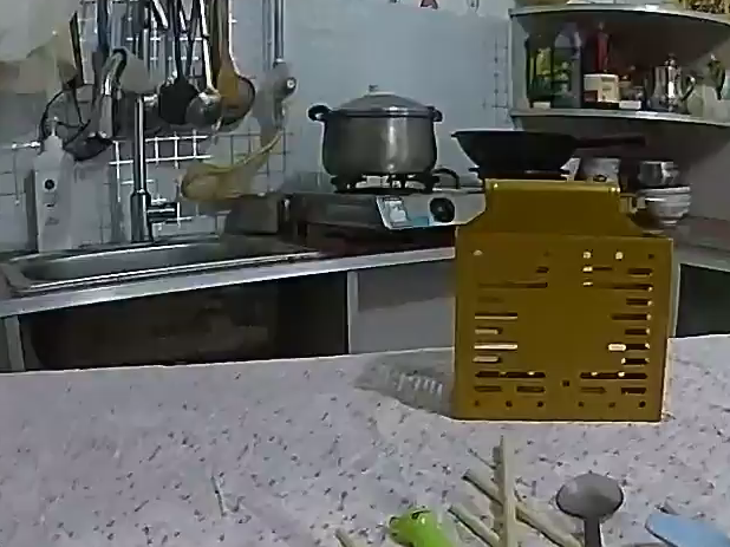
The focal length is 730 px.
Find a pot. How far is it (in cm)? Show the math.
Location: (378, 131)
Endpoints: (323, 138), (435, 132)
Span in pixels = sqrt((435 - 323)**2 + (138 - 132)**2) = 112 px
True span ~ 23.6 cm
Depth = focal length * true span / span in pixels = 730 * 23.6 / 112 = 153.8 cm
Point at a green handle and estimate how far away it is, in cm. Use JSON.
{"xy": [418, 532], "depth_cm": 34.2}
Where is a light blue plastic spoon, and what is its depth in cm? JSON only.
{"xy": [693, 536], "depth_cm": 31.1}
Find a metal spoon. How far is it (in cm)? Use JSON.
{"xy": [588, 494], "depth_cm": 37.3}
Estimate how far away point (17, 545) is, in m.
0.33
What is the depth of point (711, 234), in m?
1.73
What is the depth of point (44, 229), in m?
1.41
